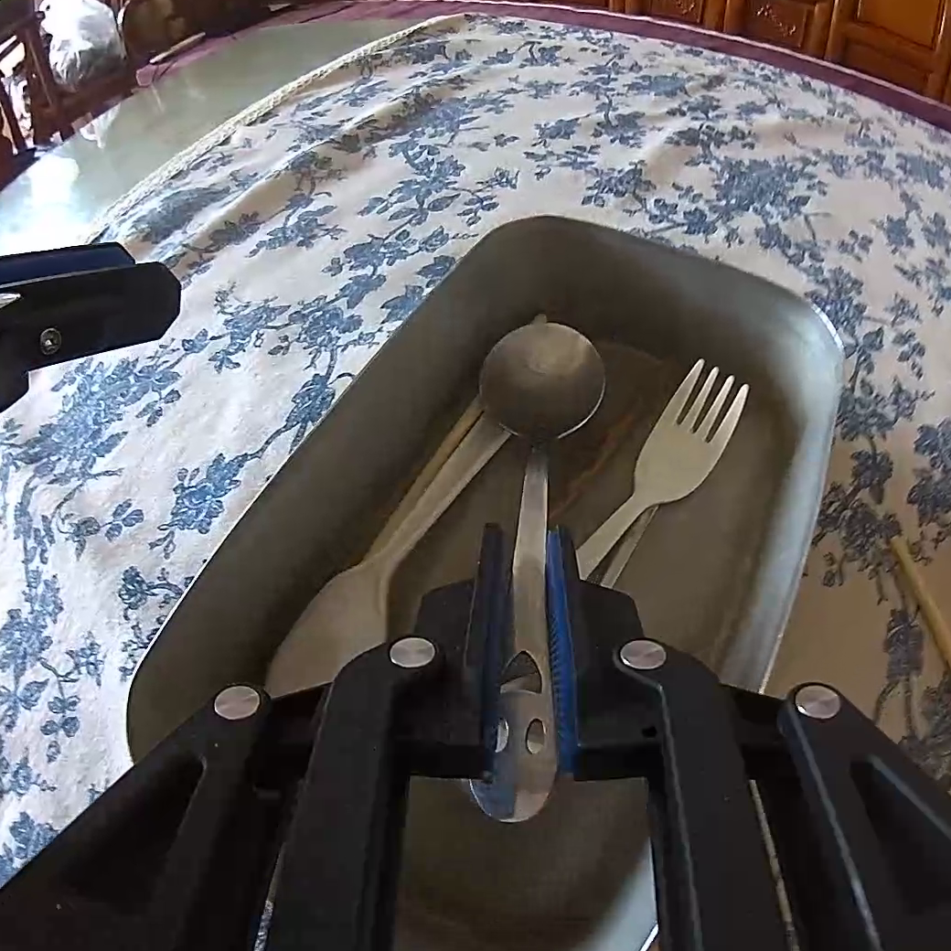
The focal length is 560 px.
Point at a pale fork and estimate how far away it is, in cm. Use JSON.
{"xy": [680, 443], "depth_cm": 18.2}
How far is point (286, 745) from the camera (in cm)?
6.2
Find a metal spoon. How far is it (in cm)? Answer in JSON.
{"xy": [540, 430], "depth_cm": 17.7}
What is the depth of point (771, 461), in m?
0.19
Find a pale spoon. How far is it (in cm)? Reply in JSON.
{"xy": [356, 603], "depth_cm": 14.4}
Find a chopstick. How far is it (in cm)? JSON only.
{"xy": [936, 631], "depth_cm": 14.3}
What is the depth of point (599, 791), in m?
0.13
